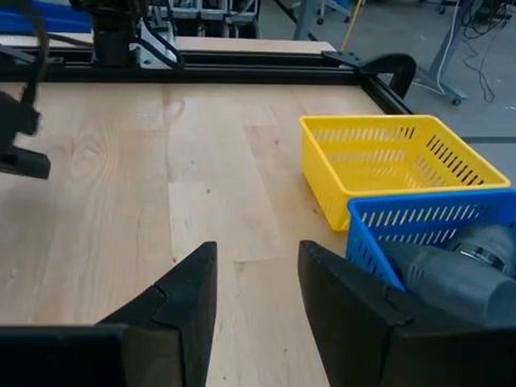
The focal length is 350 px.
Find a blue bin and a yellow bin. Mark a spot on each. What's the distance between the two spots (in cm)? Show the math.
Blue bin: pixel (420, 219), depth: about 27.3 cm
Yellow bin: pixel (373, 155), depth: about 37.0 cm
Difference across the image: about 6.2 cm
Depth difference = 37.0 - 27.3 = 9.7 cm
Total distance = sqrt(difference across the image^2 + depth difference^2) = sqrt(6.2^2 + 9.7^2) = 11.5 cm
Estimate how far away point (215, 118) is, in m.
0.426
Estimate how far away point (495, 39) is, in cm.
365.0
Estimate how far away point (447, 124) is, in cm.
227.9
